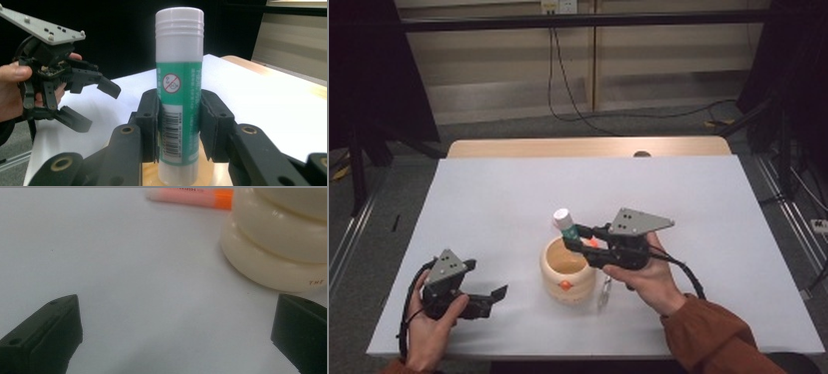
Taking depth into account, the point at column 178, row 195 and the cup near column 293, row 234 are 146 mm apart.
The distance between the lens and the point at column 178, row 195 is 254 mm.
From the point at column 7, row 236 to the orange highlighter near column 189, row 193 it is 193 mm.
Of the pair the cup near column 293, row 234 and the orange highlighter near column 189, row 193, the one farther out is the orange highlighter.
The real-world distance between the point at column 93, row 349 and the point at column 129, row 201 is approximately 180 mm.
